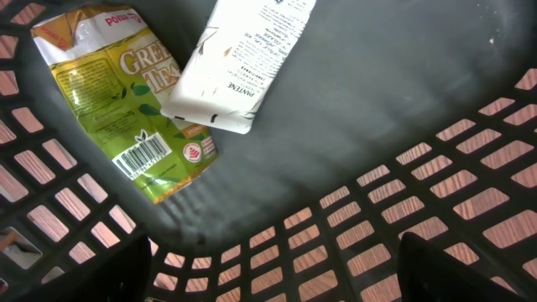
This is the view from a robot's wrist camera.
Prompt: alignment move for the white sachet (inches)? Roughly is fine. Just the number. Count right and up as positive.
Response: [-1, +2]

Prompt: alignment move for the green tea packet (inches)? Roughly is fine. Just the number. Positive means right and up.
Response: [-4, +1]

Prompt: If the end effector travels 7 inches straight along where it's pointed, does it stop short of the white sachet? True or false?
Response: False.

